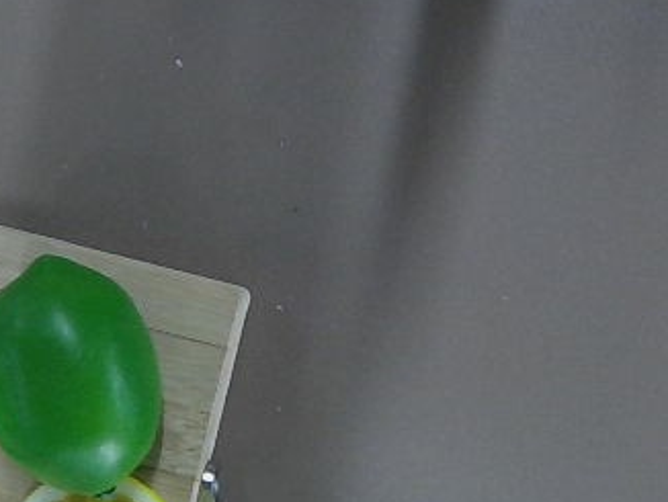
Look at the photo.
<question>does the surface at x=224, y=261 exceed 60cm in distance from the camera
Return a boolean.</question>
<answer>False</answer>
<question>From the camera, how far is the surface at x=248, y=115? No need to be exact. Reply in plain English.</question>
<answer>Its depth is about 33cm.</answer>
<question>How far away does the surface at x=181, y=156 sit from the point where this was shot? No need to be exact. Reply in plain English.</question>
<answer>33cm from the camera.</answer>
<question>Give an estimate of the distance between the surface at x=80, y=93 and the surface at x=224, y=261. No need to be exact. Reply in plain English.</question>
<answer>Estimated: 8cm.</answer>
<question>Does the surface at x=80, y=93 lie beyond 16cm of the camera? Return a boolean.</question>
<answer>True</answer>
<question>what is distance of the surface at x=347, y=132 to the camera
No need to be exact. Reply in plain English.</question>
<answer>Approximately 32cm.</answer>
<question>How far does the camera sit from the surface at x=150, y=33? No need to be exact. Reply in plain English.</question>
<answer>Somewhere near 33cm.</answer>
